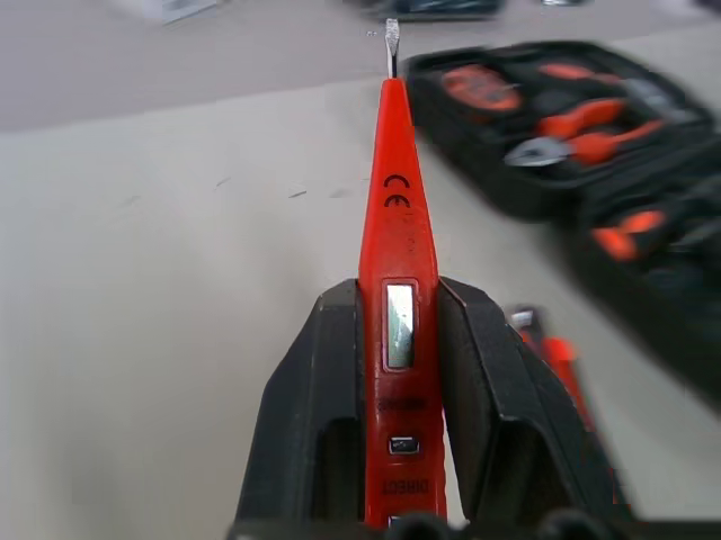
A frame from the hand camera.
camera range to point x=83, y=342: 151mm
depth to point x=273, y=432: 61mm
Distance (point x=464, y=110, point x=670, y=179): 134mm
point x=83, y=342 → point x=620, y=213 length: 247mm
greater camera distance (point x=709, y=300, point x=670, y=179): point x=670, y=179
point x=620, y=213 z-depth: 228mm
